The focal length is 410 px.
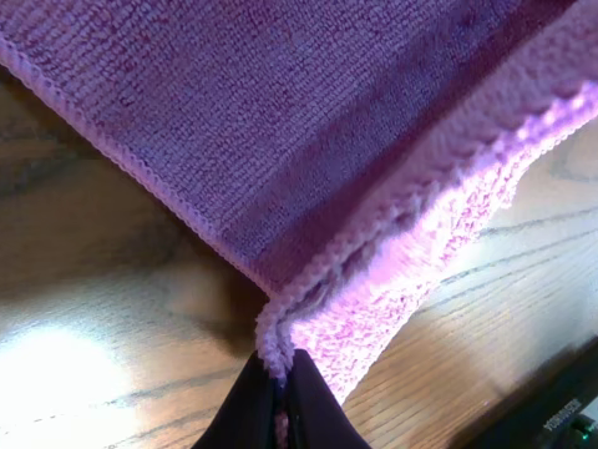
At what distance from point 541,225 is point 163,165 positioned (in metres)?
0.22

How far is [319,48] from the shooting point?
11.3 cm

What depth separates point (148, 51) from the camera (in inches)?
3.54

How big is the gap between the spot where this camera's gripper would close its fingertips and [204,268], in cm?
3.7

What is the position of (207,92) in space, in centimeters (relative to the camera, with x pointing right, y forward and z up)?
(-2.3, 10.0, 3.3)

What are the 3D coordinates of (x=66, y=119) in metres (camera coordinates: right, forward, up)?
(-0.051, 0.086, 0.023)

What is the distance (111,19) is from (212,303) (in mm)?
79

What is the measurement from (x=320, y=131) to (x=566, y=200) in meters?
0.20

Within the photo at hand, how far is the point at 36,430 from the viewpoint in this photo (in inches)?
3.94

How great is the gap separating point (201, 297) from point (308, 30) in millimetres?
81

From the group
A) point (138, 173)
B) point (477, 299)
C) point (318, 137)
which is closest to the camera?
point (138, 173)

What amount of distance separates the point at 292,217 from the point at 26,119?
7.3 cm

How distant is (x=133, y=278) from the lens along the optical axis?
105 mm

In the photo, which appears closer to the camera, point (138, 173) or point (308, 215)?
point (138, 173)

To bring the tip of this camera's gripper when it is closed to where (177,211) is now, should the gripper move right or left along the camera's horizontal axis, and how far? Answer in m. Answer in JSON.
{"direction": "left", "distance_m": 0.025}

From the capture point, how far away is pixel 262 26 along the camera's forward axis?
0.10 metres

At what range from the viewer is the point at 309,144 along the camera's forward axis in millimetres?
120

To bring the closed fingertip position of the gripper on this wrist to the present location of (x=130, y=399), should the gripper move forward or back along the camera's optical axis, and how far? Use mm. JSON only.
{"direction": "forward", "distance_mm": 19}

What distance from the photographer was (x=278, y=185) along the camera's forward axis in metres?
0.12

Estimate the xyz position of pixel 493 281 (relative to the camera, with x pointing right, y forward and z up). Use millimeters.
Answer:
(105, 225, -31)

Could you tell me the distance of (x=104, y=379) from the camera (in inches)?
4.24

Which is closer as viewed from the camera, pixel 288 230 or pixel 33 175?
pixel 33 175

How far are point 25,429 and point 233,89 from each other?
102mm

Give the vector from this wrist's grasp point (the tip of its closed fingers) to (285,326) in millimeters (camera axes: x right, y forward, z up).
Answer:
(4, 2, 10)

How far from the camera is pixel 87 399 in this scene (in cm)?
10.7

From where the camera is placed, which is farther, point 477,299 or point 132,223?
point 477,299

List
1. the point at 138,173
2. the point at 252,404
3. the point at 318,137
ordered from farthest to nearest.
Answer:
the point at 318,137
the point at 138,173
the point at 252,404
